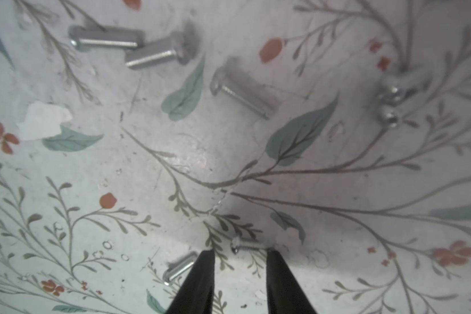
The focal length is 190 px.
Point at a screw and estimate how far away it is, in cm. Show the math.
Pixel: (85, 38)
Edge pixels: (70, 37), (142, 43)
Size in pixels = √((142 − 70)² + (43 − 37)²) = 72 px
True size ≈ 2.7 cm
Depth = focal length × true size ÷ size in pixels = 190 × 2.7 ÷ 72 = 7.1 cm
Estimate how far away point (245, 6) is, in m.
0.063
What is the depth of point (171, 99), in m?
0.077
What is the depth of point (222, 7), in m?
0.064
